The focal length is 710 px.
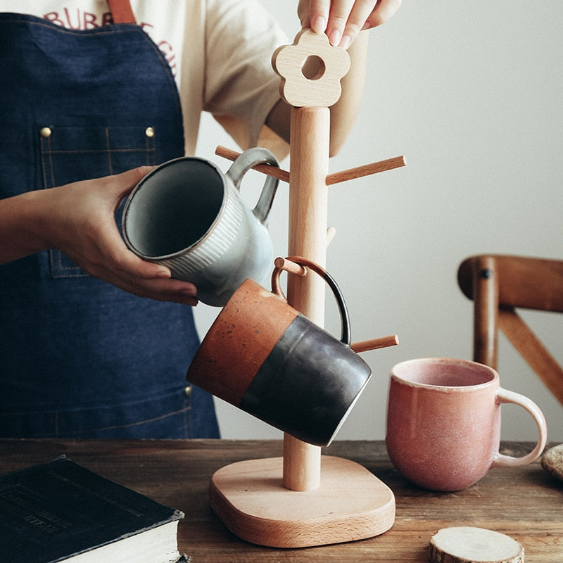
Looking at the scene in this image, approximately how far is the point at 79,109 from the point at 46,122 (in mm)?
50

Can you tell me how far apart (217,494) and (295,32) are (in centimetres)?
119

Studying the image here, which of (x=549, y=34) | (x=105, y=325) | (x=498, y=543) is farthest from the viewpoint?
(x=549, y=34)

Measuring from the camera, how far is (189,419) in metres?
1.09

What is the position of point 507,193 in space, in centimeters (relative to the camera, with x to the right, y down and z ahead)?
(51, -20, 161)

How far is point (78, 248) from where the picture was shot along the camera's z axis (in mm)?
724

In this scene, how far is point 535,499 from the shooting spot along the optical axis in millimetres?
723

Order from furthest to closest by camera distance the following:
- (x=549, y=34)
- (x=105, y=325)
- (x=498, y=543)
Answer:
(x=549, y=34) > (x=105, y=325) > (x=498, y=543)

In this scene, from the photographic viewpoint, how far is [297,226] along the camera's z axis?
0.67 metres

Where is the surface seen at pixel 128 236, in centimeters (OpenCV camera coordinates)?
(-13, -4, 62)

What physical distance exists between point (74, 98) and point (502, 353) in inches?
44.7

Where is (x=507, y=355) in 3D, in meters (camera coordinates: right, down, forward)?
(0.53, 0.17, 1.67)

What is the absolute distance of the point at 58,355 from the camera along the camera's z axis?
1008 mm

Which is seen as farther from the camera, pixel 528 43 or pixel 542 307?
pixel 528 43

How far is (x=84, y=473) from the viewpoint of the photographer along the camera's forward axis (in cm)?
67

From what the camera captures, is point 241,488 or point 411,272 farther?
point 411,272

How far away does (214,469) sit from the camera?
2.58 feet

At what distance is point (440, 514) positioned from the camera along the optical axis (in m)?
0.69

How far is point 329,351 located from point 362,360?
4 centimetres

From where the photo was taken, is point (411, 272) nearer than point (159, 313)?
No

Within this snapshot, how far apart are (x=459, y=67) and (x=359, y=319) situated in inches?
23.7

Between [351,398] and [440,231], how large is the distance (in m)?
1.13

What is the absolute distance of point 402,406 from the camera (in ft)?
2.34
